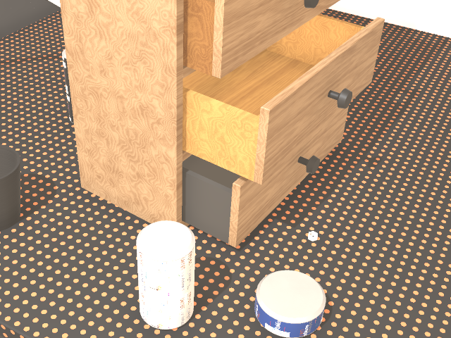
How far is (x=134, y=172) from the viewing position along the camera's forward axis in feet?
2.81

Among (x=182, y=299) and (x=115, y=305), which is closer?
(x=182, y=299)

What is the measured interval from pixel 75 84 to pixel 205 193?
0.23m

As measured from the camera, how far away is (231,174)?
97.0cm

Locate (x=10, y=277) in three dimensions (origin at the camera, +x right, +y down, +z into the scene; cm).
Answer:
(-27.6, 14.0, 79.7)

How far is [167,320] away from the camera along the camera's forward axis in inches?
28.62

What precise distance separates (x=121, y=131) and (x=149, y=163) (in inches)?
2.24

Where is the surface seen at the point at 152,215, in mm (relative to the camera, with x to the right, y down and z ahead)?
(-104, 67, 882)

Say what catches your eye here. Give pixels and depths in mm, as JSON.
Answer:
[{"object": "can", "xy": [165, 274], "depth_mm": 681}]

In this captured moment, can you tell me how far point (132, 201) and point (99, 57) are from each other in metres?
0.22

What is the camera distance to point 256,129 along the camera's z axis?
2.360ft

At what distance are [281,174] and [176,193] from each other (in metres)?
0.16

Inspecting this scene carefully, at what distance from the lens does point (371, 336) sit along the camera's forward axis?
2.457 feet

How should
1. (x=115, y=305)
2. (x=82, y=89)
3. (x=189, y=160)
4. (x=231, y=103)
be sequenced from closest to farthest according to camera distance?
(x=115, y=305)
(x=82, y=89)
(x=231, y=103)
(x=189, y=160)

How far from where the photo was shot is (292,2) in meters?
0.79

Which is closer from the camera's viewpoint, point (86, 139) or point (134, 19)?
point (134, 19)

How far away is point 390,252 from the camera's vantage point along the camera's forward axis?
86.8 centimetres

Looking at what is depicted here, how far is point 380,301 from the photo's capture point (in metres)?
0.79
